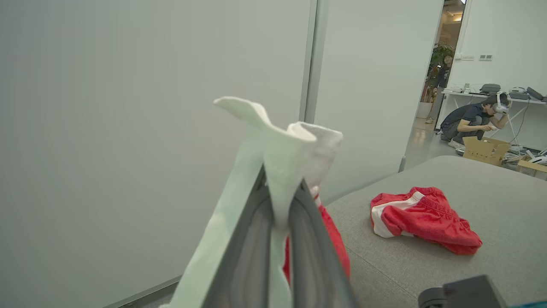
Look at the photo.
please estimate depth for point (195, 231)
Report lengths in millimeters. 603 mm
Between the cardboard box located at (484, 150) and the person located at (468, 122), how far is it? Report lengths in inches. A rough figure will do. 21 in
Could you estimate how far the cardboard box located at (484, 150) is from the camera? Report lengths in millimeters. 1861 mm
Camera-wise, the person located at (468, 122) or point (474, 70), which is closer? The person located at (468, 122)
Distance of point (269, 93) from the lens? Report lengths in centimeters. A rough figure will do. 62 cm
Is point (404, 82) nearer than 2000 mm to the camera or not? Yep
